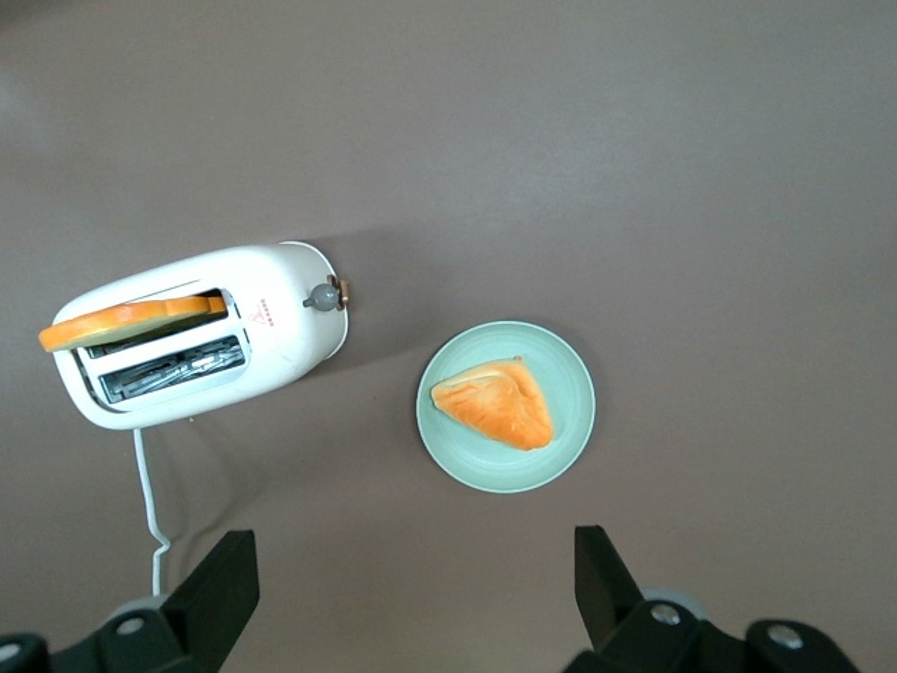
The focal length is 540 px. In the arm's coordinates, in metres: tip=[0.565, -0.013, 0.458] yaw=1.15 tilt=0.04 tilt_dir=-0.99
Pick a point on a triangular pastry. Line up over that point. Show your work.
Triangular pastry: at (494, 401)
Spot straight below the gripper: (456, 318)
Gap right in the picture ≈ 0.039 m
Gap up in the picture ≈ -0.085 m
Picture right, in the arm's axes = (cos(yaw), sin(yaw)) = (cos(1.15), sin(1.15)) = (0.408, 0.913)
Picture up, in the arm's axes = (-sin(yaw), cos(yaw)) = (-0.913, 0.408)
Move = gap right * picture right + gap up * picture up = 0.039 * (0.408, 0.913) + (-0.085) * (-0.913, 0.408) = (0.094, 0.001) m
Goal = tip + move = (0.565, -0.013) + (0.094, 0.001) = (0.659, -0.012) m
Length of the move = sqrt(0.094^2 + 0.001^2) = 0.094 m
Lined up before moving (within 0.02 m)? 0.094 >= 0.02, so no
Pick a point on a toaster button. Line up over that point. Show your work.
Toaster button: at (325, 297)
Spot straight below the gripper: (456, 318)
Gap right in the picture ≈ -0.108 m
Gap up in the picture ≈ 0.038 m
Picture right, in the arm's axes = (cos(yaw), sin(yaw)) = (cos(1.15), sin(1.15)) = (0.408, 0.913)
Picture up, in the arm's axes = (-sin(yaw), cos(yaw)) = (-0.913, 0.408)
Move = gap right * picture right + gap up * picture up = -0.108 * (0.408, 0.913) + 0.038 * (-0.913, 0.408) = (-0.079, -0.083) m
Goal = tip + move = (0.565, -0.013) + (-0.079, -0.083) = (0.486, -0.096) m
Length of the move = sqrt((-0.079)^2 + (-0.083)^2) = 0.115 m
Lined up before moving (within 0.02 m)? 0.115 >= 0.02, so no
